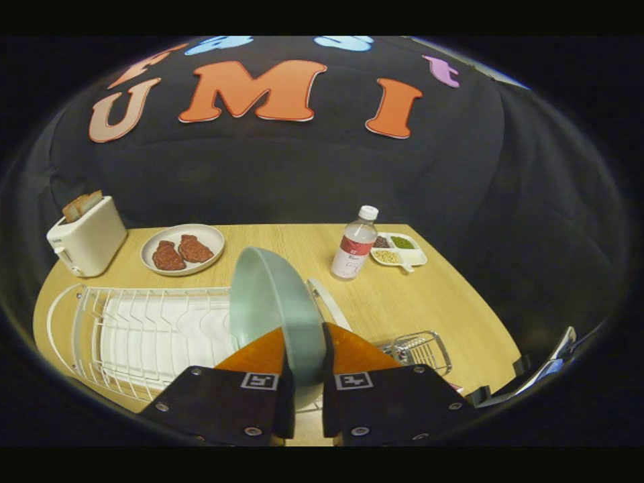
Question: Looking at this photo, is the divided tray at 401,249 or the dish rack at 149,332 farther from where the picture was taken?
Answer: divided tray

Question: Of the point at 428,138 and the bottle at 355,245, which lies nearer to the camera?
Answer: bottle at 355,245

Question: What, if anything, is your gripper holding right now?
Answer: It is holding a pale green dish, tilted up on its edge.

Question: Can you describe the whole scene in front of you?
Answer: A light wooden table stands before a black cloth backdrop decorated with large colourful letters. On the table are a toaster with bread in it, a plate with two dark reddish-brown pieces of food, a bottle with a white cap, a divided dish and a white wire rack. In the foreground, a gripper with orange fingers holds a pale green dish.

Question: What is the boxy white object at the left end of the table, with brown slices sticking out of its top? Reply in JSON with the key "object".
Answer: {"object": "toaster"}

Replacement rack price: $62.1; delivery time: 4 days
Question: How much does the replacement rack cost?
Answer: $62.1

